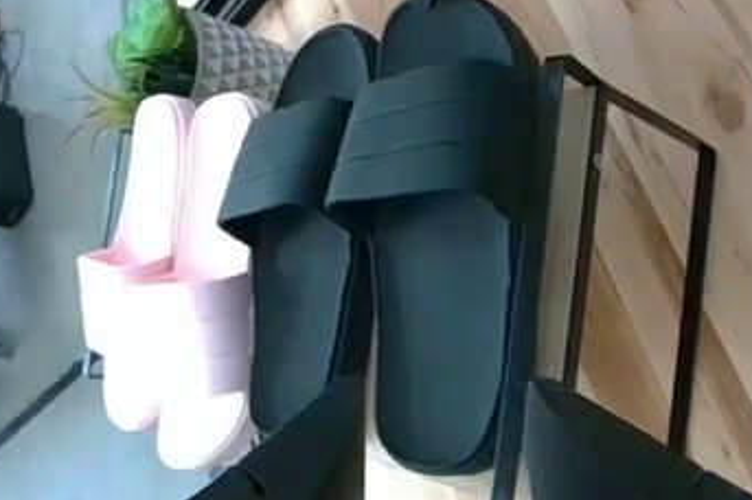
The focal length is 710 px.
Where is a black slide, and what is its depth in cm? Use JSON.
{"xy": [435, 172], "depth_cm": 28.7}
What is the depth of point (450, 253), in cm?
33.4
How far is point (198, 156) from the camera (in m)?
0.492
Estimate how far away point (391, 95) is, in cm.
31.3
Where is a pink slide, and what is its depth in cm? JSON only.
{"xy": [165, 283], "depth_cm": 43.3}
